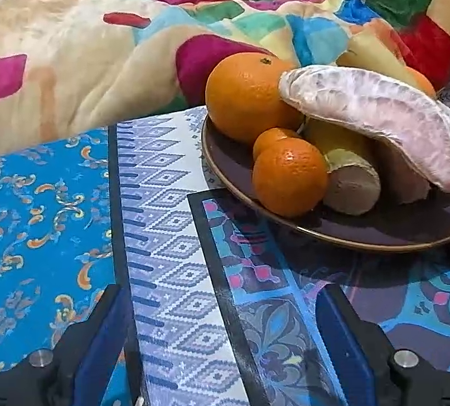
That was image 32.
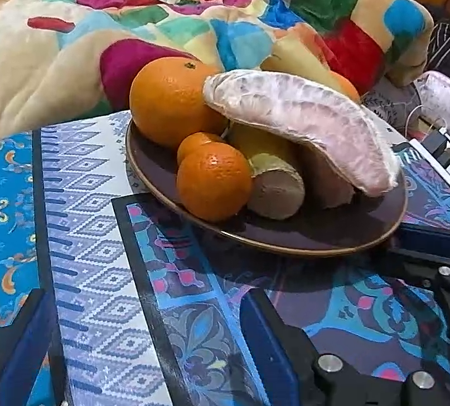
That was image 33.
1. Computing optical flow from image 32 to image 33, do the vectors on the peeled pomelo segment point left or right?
left
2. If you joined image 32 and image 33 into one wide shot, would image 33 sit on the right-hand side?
yes
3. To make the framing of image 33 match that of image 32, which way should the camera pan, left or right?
left
